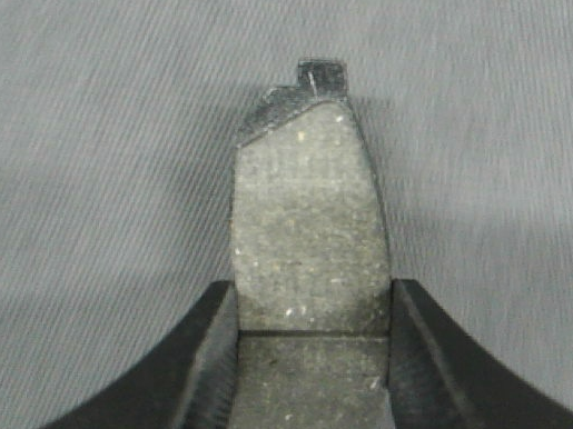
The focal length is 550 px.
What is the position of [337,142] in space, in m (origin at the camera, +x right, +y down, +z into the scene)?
(0.011, -0.015, 0.113)

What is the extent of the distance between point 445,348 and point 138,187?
86 mm

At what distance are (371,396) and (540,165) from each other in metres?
0.07

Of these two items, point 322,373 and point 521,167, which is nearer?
point 322,373

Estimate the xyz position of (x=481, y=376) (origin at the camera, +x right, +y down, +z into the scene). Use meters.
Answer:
(0.028, 0.024, 0.081)

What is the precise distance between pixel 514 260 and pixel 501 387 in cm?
7.4

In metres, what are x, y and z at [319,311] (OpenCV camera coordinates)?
(0.007, 0.020, 0.114)

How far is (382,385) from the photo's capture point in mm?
116

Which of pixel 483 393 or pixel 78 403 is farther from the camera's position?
pixel 78 403

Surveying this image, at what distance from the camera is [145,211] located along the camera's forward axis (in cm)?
14.2

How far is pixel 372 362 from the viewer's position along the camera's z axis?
0.11 meters

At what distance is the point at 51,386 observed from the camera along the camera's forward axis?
15.1 cm

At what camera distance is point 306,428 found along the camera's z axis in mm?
118

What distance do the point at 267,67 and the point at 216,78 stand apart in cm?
1.3

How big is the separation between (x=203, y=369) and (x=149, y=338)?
2.68 inches

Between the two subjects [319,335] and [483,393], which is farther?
[319,335]

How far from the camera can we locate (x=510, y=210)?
0.14 m

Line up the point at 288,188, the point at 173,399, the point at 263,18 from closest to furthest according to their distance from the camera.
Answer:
the point at 173,399, the point at 288,188, the point at 263,18

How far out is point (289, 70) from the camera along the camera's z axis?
0.14m

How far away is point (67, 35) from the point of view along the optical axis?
0.13 metres

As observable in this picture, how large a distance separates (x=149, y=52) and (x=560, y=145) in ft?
0.35

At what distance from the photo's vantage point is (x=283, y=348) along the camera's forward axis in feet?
0.38

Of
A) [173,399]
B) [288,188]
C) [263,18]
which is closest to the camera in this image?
[173,399]
